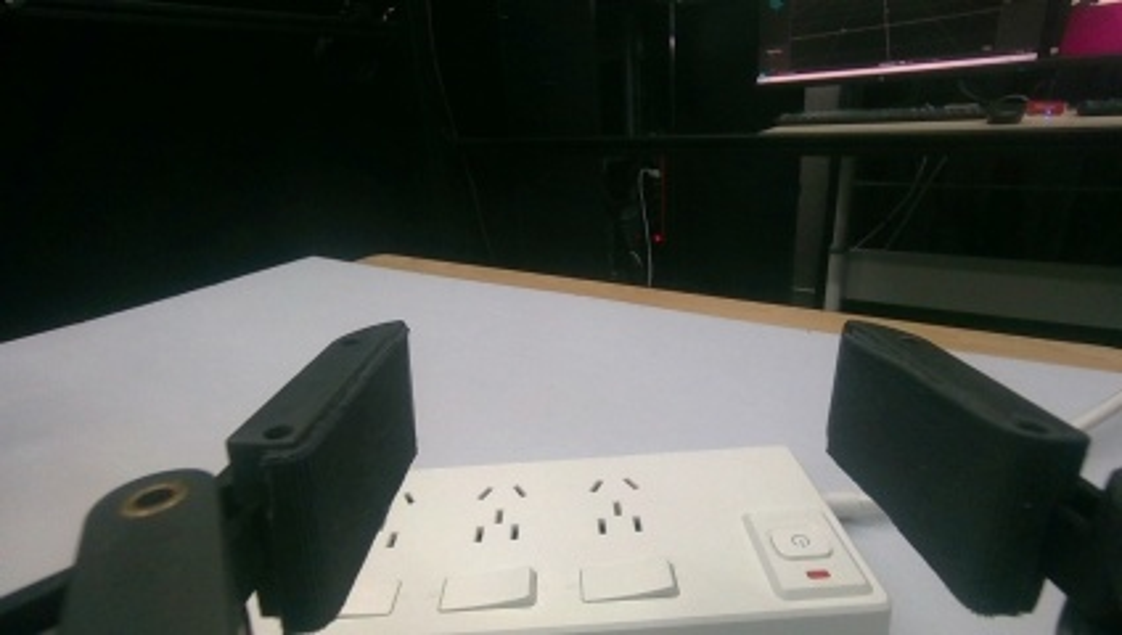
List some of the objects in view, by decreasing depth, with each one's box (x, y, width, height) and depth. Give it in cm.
computer mouse: [987, 101, 40, 23], 109.1 cm
white power strip: [328, 447, 561, 188], 19.9 cm

